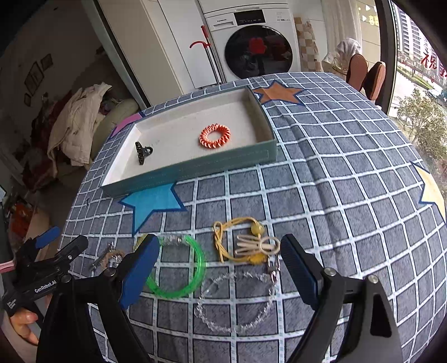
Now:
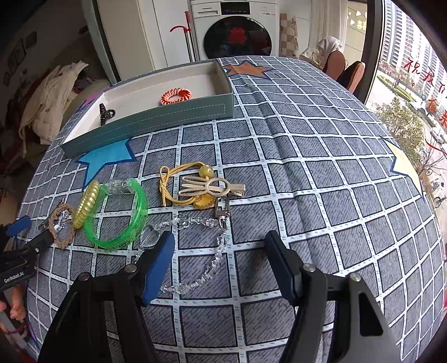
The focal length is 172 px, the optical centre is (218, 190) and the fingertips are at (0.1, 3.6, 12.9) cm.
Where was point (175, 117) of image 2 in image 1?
[220, 165]
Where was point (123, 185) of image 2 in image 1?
[179, 240]
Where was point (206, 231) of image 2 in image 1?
[259, 283]
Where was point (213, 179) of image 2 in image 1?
[265, 238]
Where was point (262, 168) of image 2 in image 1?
[307, 222]
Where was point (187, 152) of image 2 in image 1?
[236, 205]
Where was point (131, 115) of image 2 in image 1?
[175, 164]
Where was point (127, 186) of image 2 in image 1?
[184, 242]
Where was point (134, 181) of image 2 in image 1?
[190, 238]
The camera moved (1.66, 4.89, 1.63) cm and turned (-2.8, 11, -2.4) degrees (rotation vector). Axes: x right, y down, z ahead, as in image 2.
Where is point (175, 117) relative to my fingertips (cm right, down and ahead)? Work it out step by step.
In image 1: (220, 165)
Lens distortion: too large to triangulate
Depth ≈ 20.2 cm
Right of the camera ≈ -5.6 cm
Down from the camera ≈ -9.4 cm
From the fingertips = (right, down, depth) - fingertips = (-5.6, -9.4, 20.2) - (0.1, 3.6, 12.9) = (-5.7, -13.0, 7.3) cm
Between the fingers? no
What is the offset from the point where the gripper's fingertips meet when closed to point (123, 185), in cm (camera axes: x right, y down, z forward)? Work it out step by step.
In image 1: (179, 240)
Lens distortion: too large to triangulate
Depth ≈ 15.3 cm
Right of the camera ≈ -9.5 cm
Down from the camera ≈ -0.5 cm
From the fingertips = (right, down, depth) - fingertips = (-9.5, -0.5, 15.3) - (0.1, 3.6, 12.9) = (-9.6, -4.1, 2.4) cm
Between the fingers? no
